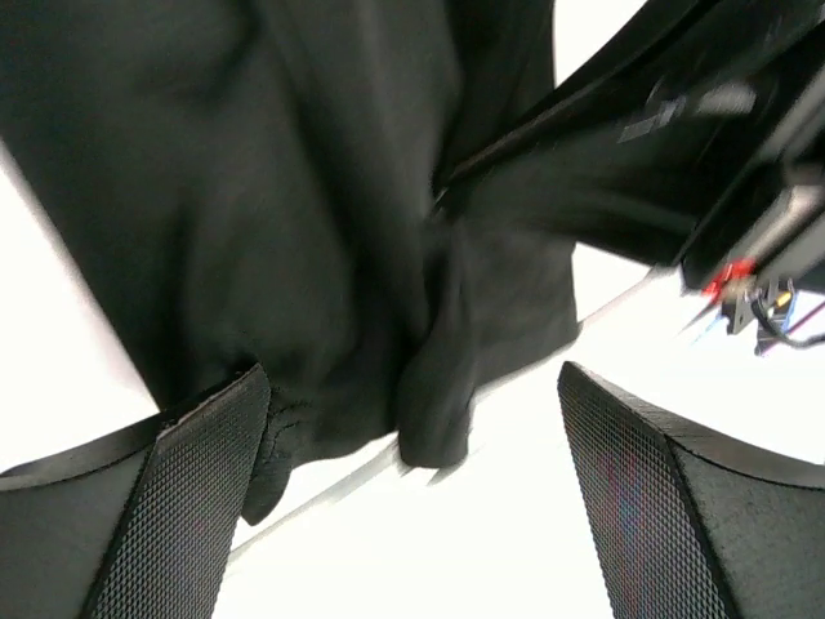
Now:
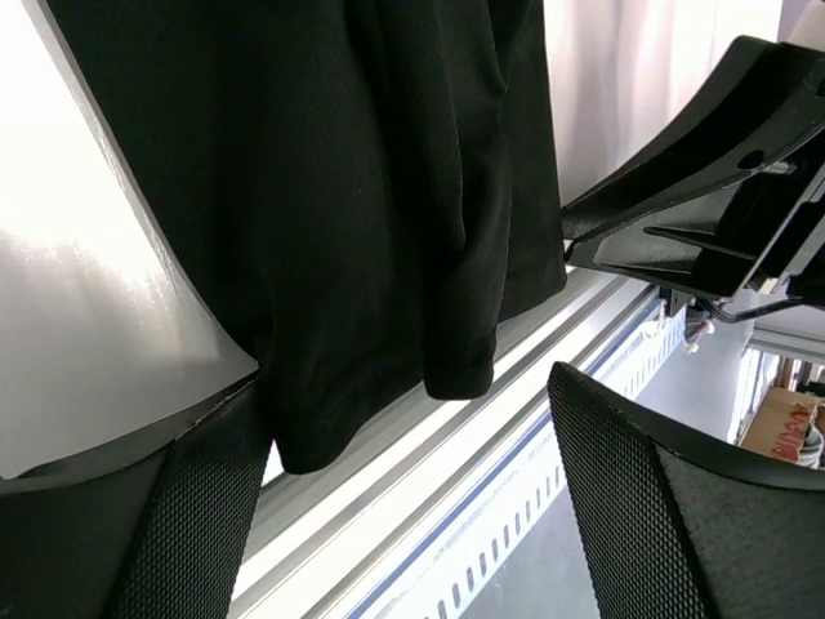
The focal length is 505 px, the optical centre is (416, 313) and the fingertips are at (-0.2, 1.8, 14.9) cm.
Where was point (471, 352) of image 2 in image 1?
[443, 423]
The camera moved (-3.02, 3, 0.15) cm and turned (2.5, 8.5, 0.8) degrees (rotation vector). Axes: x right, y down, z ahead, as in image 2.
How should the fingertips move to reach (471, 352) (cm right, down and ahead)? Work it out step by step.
In image 1: (443, 423)
Lens distortion: small
Without the rotation = (443, 423) rotated by (-2.5, -8.5, -0.8) degrees = (370, 447)
Parallax in x = 370 - 471 = -101 px
Pixels from centre = 370 - 416 = -46 px
Depth = (focal length * move right - pixels from centre * move ahead) / parallax = (505 * (-3.02) - (-46) * 0.15) / (-101) = (-1525.1 - (-6.9)) / (-101) = -1518.2 / (-101) = 15.0 cm
Right of the camera = (x - centre x) * depth / focal length = (471 - 416) * 15.0 / 505 = 1.6 cm
Down from the camera = (y - centre y) * depth / focal length = (352 - 313) * 15.0 / 505 = 1.2 cm
Offset = (right, down, depth) - fingertips = (1.6, 1.2, 15.0) - (-0.2, 1.8, 14.9) = (1.8, -0.6, 0.1) cm
Between the fingers? maybe
